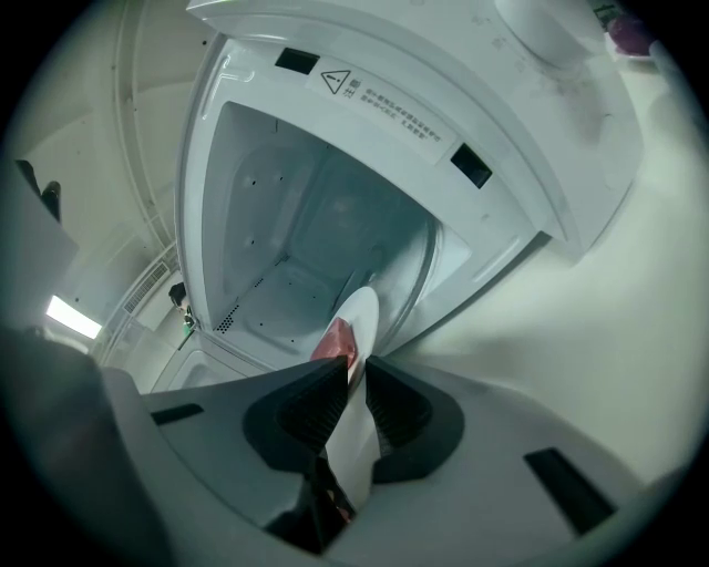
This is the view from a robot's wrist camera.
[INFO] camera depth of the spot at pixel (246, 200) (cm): 16.8
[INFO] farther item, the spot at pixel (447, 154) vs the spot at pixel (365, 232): spot at pixel (365, 232)
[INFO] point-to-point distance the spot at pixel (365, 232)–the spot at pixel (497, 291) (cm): 28.1
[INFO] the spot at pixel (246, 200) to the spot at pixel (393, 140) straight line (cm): 18.1
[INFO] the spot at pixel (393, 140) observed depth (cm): 6.4
